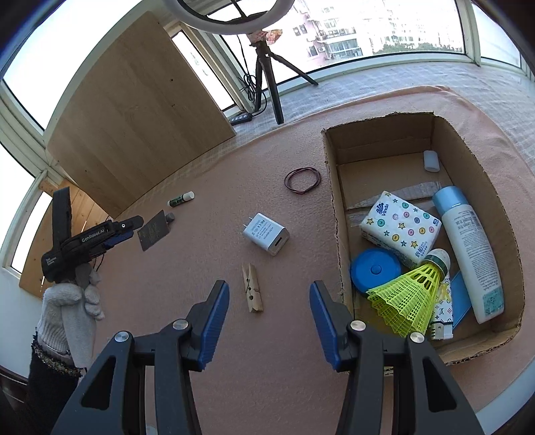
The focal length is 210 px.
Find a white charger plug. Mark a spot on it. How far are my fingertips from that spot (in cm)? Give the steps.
Where the fingertips would meet: at (270, 290), depth ≈ 12.9 cm
White charger plug: at (266, 233), depth ≈ 24.5 cm
Forward = object depth − fingertip depth = 24.5 − 12.9 = 11.6 cm
Right of the fingertips ≈ -0.3 cm
Down from the fingertips ≈ -3.6 cm
Distance = √(forward² + right² + down²) = √(11.6² + (-0.3)² + (-3.6)²) = 12.1 cm
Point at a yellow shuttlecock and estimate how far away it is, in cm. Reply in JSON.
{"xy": [406, 298], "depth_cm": 11.5}
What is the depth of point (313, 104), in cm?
38.9
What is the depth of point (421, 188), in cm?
19.5
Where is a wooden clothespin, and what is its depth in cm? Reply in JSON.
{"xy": [252, 288], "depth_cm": 23.2}
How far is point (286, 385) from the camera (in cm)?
17.1
